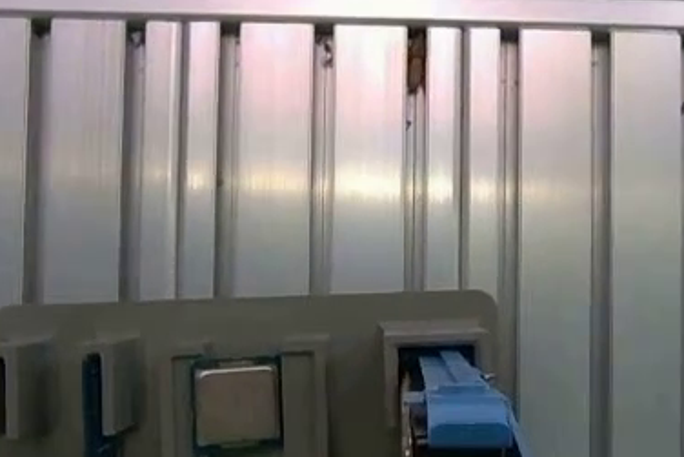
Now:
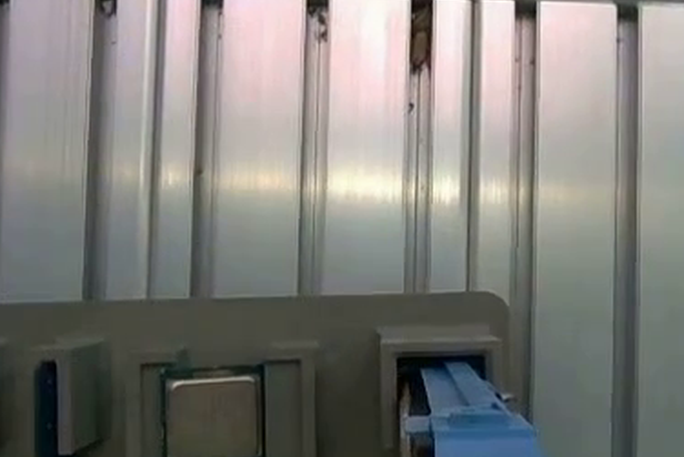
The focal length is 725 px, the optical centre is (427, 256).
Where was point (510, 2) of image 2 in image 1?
[495, 30]
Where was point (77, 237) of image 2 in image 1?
[113, 244]
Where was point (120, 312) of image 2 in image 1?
[153, 311]
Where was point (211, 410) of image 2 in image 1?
[235, 396]
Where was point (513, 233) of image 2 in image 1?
[501, 239]
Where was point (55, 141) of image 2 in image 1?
[92, 159]
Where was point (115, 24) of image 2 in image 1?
[143, 54]
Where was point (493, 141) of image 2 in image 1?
[482, 155]
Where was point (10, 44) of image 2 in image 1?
[50, 73]
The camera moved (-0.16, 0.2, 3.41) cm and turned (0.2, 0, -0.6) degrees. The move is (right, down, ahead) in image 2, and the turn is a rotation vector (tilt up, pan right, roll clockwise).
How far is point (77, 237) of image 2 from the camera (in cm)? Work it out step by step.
Match in image 1: (113, 244)
Lens distortion: small
Corrected for the turn = (113, 244) rotated by (-0.2, 0, 0.6) degrees = (113, 243)
Shift in x = 113 - 77 = 36 px
Pixels from centre = 113 - 427 = -314 px
Depth = (focal length * move right - pixels from centre * move ahead) / shift = (725 * (-0.16) - (-314) * 3.41) / 36 = (-116 - (-1070.74)) / 36 = 954.74 / 36 = 26.5 cm
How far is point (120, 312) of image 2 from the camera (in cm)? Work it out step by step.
Match in image 1: (153, 311)
Lens distortion: small
Corrected for the turn = (153, 311) rotated by (-0.2, 0, 0.6) degrees = (152, 311)
Shift in x = 152 - 120 = 32 px
Pixels from centre = 152 - 427 = -275 px
Depth = (focal length * move right - pixels from centre * move ahead) / shift = (725 * (-0.16) - (-275) * 3.41) / 32 = (-116 - (-937.75)) / 32 = 821.75 / 32 = 25.7 cm
